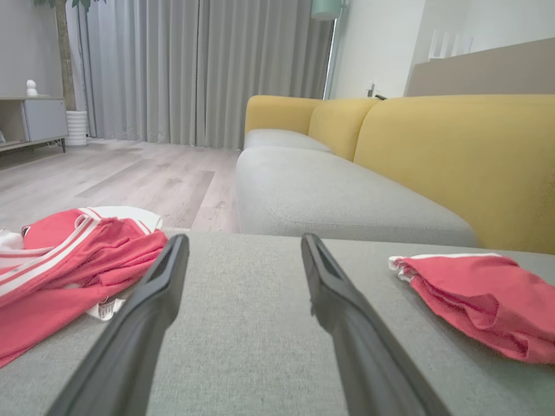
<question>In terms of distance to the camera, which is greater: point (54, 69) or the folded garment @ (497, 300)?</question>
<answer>point (54, 69)</answer>
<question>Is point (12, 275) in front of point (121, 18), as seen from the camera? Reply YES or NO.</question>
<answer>YES</answer>
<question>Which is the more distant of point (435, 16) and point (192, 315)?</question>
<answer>point (435, 16)</answer>
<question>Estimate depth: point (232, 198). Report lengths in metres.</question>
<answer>~1.8 m</answer>
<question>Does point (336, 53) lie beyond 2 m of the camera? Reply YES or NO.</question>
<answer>YES</answer>
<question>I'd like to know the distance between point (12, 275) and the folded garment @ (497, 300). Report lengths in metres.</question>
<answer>~0.4 m</answer>
